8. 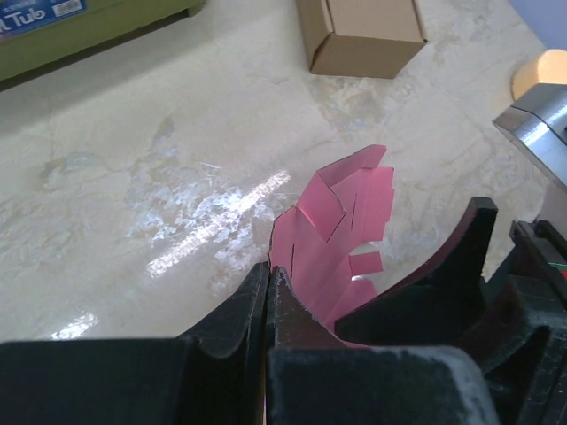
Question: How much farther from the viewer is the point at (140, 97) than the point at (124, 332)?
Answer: 0.049 meters, approximately.

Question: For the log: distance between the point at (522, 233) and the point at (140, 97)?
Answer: Best guess: 0.314 meters.

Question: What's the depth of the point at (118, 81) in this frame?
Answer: Its depth is about 0.313 meters.

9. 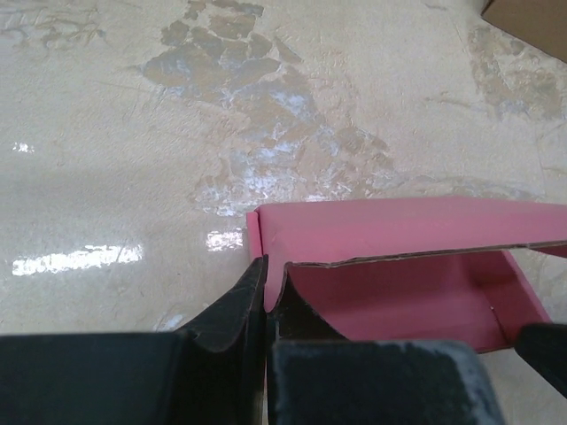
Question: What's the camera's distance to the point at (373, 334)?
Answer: Approximately 0.189 meters.

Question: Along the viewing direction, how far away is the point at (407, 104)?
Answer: 0.231 meters from the camera.

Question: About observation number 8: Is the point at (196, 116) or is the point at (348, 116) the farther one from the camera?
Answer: My answer is the point at (348, 116).

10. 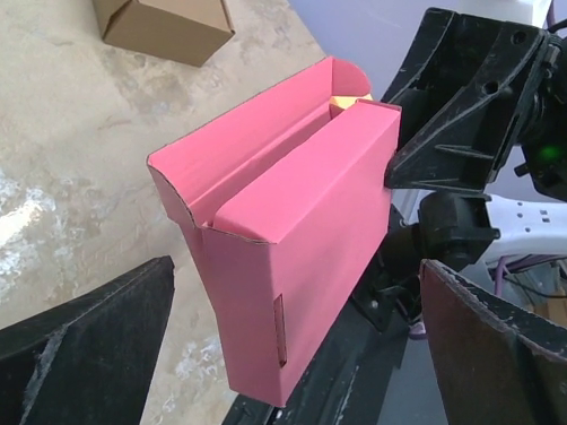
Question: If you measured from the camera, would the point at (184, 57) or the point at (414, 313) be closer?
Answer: The point at (184, 57) is closer.

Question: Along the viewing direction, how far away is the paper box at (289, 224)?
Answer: About 0.139 meters.

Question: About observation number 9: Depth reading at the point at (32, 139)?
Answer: Looks like 0.182 meters.

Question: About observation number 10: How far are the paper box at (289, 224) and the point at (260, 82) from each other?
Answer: I get 0.444 meters.

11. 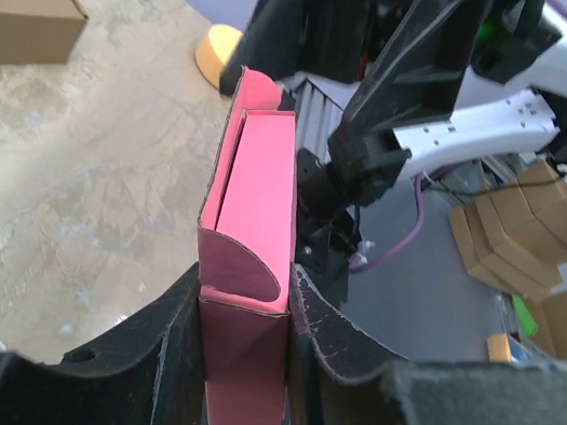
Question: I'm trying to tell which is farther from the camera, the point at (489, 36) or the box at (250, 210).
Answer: The point at (489, 36) is farther.

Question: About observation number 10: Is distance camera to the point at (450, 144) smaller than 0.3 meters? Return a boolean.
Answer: True

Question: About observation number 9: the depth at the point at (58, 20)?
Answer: 0.200 meters.

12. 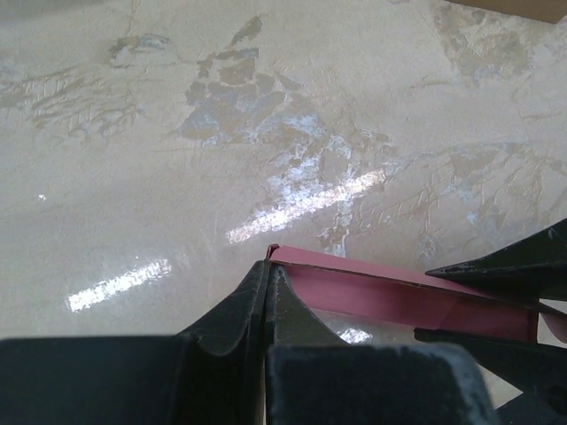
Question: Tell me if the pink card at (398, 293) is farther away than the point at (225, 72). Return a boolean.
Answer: False

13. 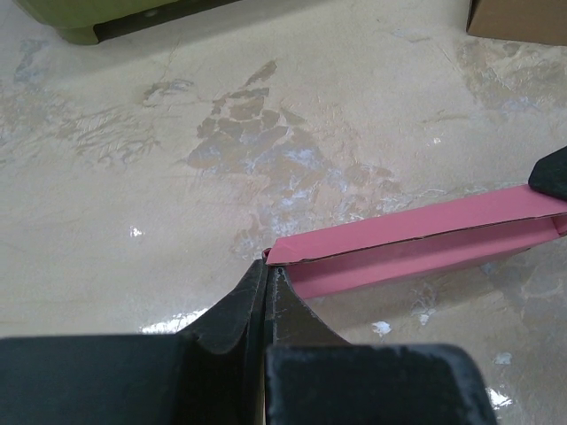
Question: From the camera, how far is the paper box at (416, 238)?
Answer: Roughly 0.144 meters.

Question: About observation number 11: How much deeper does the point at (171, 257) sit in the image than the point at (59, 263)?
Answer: Close to 0.072 meters.

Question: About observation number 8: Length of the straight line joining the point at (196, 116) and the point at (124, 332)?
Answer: ~0.199 meters

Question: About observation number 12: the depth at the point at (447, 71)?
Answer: Looks like 0.282 meters.

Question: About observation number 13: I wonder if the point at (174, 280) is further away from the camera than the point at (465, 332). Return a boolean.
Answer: True

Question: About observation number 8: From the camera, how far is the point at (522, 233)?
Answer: I'd say 0.159 meters.

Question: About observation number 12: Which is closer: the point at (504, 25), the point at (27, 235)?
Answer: the point at (27, 235)

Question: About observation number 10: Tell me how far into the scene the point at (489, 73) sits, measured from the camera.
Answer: The camera is 0.233 meters from the point at (489, 73).

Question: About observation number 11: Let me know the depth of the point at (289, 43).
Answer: Close to 0.247 meters.

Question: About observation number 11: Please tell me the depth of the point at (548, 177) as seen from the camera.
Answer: Around 0.719 meters.

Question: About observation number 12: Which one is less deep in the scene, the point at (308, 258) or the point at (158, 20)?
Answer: The point at (308, 258) sits closer.

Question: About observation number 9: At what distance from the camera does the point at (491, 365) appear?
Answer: Roughly 0.200 meters from the viewpoint.

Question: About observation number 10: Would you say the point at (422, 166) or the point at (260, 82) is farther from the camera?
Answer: Looks like the point at (260, 82).

